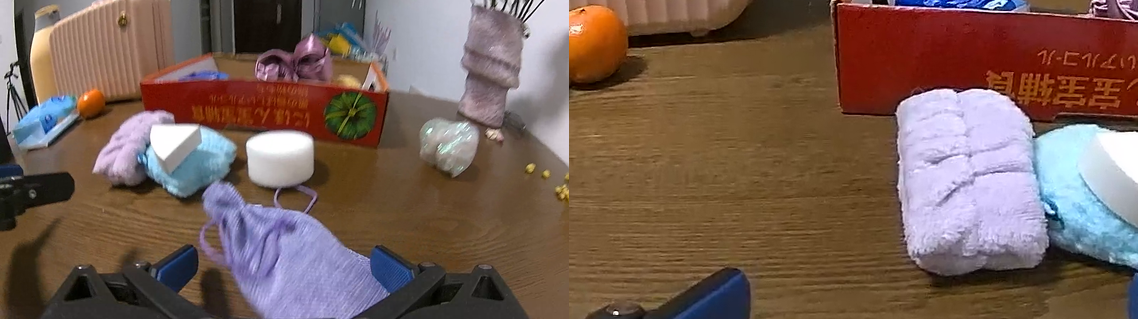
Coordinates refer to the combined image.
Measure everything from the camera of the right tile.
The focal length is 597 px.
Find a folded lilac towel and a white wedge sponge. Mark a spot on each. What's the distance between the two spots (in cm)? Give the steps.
Folded lilac towel: pixel (969, 182), depth ≈ 23.1 cm
White wedge sponge: pixel (1132, 173), depth ≈ 21.9 cm
Offset across the image ≈ 6.2 cm
Depth offset = 23.1 − 21.9 = 1.2 cm
Straight-line distance = √(offset across the image² + depth offset²) = √(6.2² + 1.2²) = 6.3 cm
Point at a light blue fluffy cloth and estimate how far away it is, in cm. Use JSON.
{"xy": [1111, 210], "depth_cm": 23.2}
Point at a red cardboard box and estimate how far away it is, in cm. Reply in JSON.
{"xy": [1072, 78], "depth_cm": 34.5}
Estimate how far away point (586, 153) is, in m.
0.306
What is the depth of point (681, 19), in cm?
44.4
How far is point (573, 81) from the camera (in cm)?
38.6
